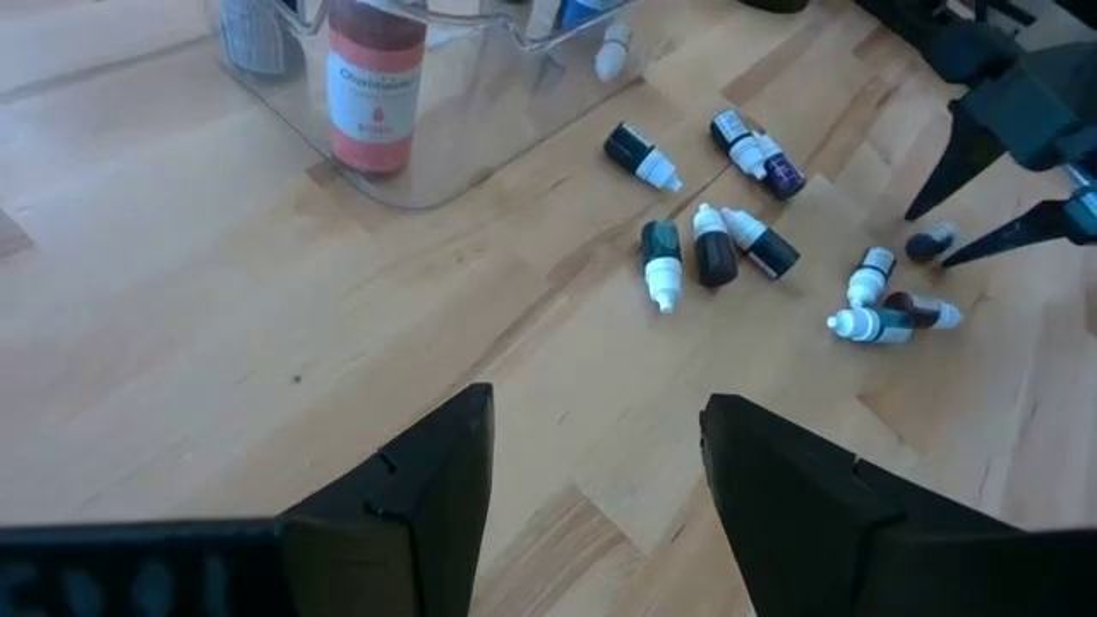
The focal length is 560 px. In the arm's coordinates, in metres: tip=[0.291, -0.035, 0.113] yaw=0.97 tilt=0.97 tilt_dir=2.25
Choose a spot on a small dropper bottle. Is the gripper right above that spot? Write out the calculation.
Small dropper bottle: at (629, 148)
Spot straight below the gripper: (463, 521)
Offset right in the image ≈ 0.070 m
Offset up in the image ≈ 0.196 m
Image right, in the arm's axes = (cos(yaw), sin(yaw)) = (cos(0.97), sin(0.97)) = (0.565, 0.825)
Image up, in the arm's axes = (-sin(yaw), cos(yaw)) = (-0.825, 0.565)
Move = offset right * image right + offset up * image up = 0.070 * (0.565, 0.825) + 0.196 * (-0.825, 0.565) = (-0.122, 0.168) m
Goal = tip + move = (0.291, -0.035) + (-0.122, 0.168) = (0.169, 0.133) m
Distance to move = sqrt((-0.122)^2 + 0.168^2) = 0.208 m
Lined up (within 0.02 m)? 0.208 >= 0.02, so no
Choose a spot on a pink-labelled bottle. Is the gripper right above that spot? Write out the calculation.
Pink-labelled bottle: at (379, 40)
Spot straight below the gripper: (463, 521)
Offset right in the image ≈ -0.062 m
Offset up in the image ≈ 0.148 m
Image right, in the arm's axes = (cos(yaw), sin(yaw)) = (cos(0.97), sin(0.97)) = (0.565, 0.825)
Image up, in the arm's axes = (-sin(yaw), cos(yaw)) = (-0.825, 0.565)
Move = offset right * image right + offset up * image up = -0.062 * (0.565, 0.825) + 0.148 * (-0.825, 0.565) = (-0.157, 0.032) m
Goal = tip + move = (0.291, -0.035) + (-0.157, 0.032) = (0.134, -0.003) m
Distance to move = sqrt((-0.157)^2 + 0.032^2) = 0.160 m
Lined up (within 0.02 m)? 0.160 >= 0.02, so no
